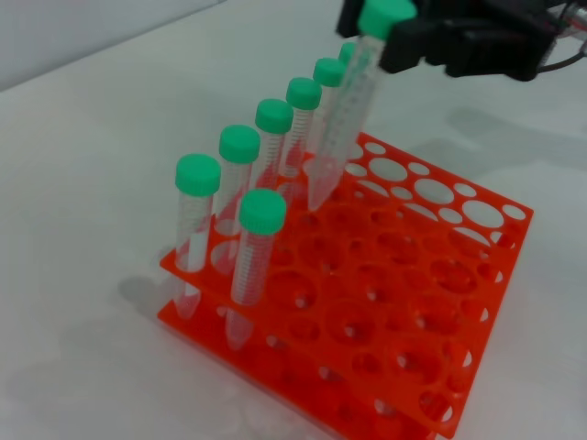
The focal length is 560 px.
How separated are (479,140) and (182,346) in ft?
1.16

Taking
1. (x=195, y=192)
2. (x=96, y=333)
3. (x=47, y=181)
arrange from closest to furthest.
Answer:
(x=195, y=192)
(x=96, y=333)
(x=47, y=181)

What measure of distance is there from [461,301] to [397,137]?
0.22m

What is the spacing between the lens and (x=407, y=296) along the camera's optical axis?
0.31m

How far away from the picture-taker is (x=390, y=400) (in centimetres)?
25.6

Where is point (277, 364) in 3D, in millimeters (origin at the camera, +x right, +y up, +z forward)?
(-5, -75, 296)

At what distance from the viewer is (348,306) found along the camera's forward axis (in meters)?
0.30

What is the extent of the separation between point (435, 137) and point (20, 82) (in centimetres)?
35.7

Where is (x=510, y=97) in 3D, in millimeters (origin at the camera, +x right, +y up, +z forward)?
(238, 134, 603)

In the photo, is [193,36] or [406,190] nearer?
[406,190]

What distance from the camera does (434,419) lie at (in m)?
0.26

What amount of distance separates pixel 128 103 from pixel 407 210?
0.802ft

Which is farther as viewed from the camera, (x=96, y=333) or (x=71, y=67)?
(x=71, y=67)

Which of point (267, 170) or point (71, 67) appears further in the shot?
point (71, 67)

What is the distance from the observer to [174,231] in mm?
365

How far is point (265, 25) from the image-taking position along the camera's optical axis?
61.5cm

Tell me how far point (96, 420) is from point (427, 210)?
0.819 ft

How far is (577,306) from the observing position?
385mm

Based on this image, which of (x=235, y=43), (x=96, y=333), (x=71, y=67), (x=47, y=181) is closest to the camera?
(x=96, y=333)

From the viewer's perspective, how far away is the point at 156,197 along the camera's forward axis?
1.262ft

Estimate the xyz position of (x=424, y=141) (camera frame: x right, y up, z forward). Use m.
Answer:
(0.123, 0.073, 0.505)

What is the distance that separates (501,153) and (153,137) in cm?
30.9

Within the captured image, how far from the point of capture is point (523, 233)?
0.37 m
